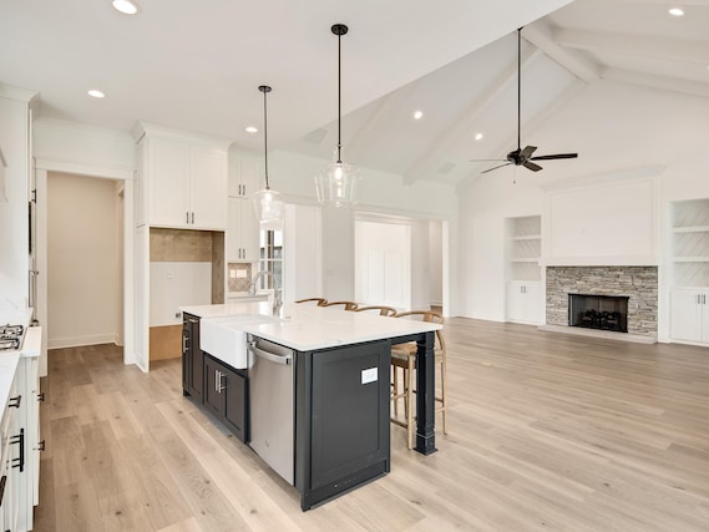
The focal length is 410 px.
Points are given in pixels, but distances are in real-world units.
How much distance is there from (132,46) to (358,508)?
3572mm

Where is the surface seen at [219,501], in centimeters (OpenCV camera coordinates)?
(-74, 129, 226)

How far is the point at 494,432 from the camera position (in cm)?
313

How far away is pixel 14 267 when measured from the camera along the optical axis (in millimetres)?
3916

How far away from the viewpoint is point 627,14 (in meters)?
4.79

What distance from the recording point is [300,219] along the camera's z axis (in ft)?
24.7

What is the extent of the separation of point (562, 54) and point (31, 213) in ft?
24.8

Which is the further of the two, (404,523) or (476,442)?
(476,442)

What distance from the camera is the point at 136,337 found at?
5.20m

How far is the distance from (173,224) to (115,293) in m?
2.28

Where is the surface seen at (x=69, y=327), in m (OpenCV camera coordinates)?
(-4.22, 0.90, 6.10)

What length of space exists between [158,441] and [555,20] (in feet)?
23.0

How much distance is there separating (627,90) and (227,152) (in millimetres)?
6724

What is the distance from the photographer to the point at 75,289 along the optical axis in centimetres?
612

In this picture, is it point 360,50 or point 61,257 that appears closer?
point 360,50

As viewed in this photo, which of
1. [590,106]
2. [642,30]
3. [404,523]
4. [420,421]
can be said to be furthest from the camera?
[590,106]

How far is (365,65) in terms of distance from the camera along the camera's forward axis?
3490 mm

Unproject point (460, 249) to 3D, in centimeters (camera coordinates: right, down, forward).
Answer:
(253, -39, 974)

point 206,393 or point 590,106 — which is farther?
point 590,106

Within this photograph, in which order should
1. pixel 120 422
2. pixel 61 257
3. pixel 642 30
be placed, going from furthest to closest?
pixel 61 257, pixel 642 30, pixel 120 422

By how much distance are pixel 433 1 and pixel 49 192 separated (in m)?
5.94

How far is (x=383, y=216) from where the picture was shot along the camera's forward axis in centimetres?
901

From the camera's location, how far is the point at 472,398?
155 inches
